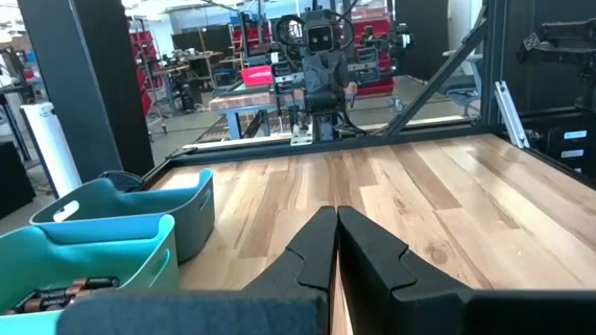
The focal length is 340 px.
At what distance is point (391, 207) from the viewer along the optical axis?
0.488 meters

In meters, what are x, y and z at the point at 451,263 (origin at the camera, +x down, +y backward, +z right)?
(0.103, -0.357, 0.165)

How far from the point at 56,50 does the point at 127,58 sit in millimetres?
559

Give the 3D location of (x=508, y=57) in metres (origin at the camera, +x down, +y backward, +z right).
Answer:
(-0.220, -0.657, 0.423)

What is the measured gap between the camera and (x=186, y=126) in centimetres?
495.8

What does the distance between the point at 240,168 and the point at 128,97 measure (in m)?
2.887

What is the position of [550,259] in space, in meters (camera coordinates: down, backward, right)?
(0.095, -0.340, 0.262)

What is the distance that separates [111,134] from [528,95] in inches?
119.89

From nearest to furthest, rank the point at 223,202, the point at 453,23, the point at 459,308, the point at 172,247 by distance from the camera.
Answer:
the point at 459,308 < the point at 172,247 < the point at 223,202 < the point at 453,23

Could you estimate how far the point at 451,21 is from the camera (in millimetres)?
3770

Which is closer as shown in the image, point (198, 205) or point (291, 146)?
point (198, 205)

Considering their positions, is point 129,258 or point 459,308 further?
point 129,258

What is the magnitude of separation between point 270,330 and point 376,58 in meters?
0.586

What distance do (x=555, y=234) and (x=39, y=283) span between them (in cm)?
59.3

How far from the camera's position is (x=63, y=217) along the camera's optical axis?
0.462 meters

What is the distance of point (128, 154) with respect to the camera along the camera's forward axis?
3.105 m

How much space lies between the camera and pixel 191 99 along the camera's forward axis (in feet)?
17.168

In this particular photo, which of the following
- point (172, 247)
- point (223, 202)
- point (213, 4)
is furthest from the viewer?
point (213, 4)

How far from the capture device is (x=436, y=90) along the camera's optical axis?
69.2cm

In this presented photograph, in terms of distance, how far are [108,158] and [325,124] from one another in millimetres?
2844

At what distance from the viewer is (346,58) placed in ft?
1.813

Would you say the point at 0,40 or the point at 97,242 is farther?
the point at 0,40

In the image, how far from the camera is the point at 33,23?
268.9 cm
